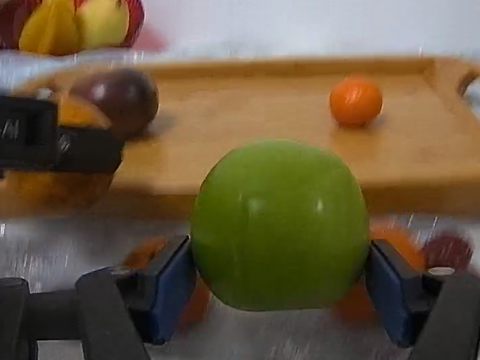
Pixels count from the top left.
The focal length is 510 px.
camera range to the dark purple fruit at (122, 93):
32.5 cm
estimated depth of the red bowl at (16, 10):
66.5 cm
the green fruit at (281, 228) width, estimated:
4.4 cm
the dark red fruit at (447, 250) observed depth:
20.1 cm
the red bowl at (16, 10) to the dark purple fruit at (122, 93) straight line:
47.0 cm
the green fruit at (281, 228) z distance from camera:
11.2 cm
